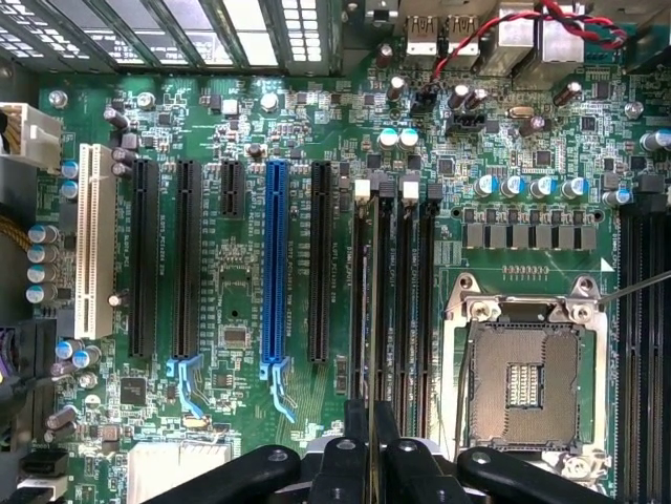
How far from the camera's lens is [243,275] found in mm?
195

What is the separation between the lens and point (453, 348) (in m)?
0.192

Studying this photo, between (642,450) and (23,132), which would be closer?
(23,132)

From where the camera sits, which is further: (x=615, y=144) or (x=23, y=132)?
(x=615, y=144)

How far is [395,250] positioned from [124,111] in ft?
0.475

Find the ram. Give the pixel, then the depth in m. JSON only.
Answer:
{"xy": [373, 316], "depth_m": 0.189}

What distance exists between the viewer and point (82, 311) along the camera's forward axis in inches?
7.06

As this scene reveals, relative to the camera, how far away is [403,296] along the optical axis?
0.625 ft

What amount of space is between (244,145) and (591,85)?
0.167 m

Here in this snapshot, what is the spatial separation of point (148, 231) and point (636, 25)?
0.779 ft

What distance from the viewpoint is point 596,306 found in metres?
0.188

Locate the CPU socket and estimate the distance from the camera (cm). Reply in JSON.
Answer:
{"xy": [524, 379], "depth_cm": 19.1}

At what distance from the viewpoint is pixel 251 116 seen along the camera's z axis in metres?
0.195

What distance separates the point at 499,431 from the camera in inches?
7.50

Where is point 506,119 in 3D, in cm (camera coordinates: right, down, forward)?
(8.1, -6.5, 19.4)

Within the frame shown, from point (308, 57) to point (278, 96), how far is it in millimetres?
25

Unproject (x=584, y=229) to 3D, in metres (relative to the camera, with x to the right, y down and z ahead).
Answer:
(0.114, -0.013, 0.187)

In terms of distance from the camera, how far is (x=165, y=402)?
19.4 centimetres
